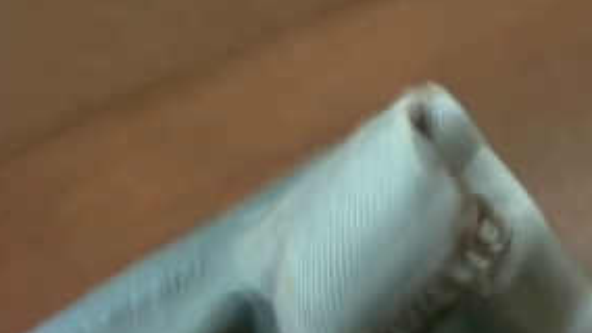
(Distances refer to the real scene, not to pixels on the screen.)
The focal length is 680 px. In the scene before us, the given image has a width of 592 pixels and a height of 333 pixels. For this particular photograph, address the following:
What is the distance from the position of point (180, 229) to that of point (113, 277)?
40 millimetres

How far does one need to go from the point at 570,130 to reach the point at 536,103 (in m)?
0.02

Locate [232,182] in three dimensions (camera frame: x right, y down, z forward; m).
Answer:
(-0.031, 0.007, 0.343)

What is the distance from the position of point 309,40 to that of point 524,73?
11.9cm

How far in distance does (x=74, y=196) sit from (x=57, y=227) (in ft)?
0.06

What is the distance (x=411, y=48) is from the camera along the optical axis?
0.32 metres

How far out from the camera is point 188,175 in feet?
1.18

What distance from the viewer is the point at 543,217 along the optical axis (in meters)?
0.26

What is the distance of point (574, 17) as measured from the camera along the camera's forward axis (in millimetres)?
284

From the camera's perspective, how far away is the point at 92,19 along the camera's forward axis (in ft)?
1.14

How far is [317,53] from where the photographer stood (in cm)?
35.0

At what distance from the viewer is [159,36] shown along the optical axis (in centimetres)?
36.5

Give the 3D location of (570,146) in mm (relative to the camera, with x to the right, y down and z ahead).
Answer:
(110, -8, 263)

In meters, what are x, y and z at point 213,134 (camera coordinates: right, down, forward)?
(-0.043, -0.018, 0.363)

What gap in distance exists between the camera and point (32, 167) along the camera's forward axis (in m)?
0.43

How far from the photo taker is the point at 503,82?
289 millimetres
